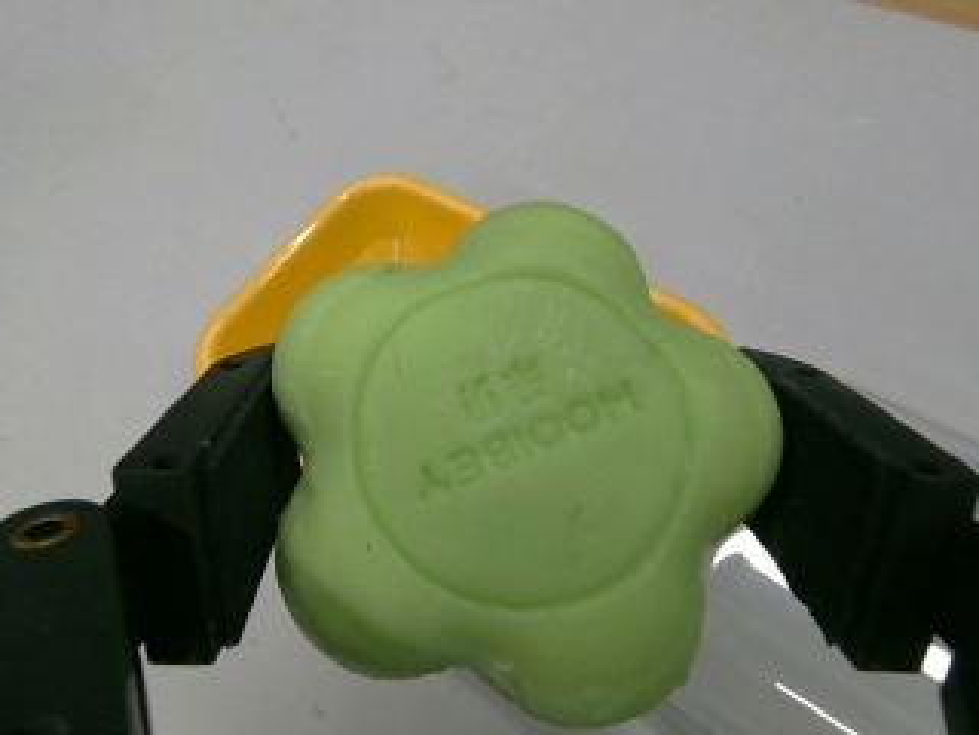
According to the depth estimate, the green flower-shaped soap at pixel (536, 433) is 6.9 cm from the camera.
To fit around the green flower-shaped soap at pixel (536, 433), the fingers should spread 5.5 cm.
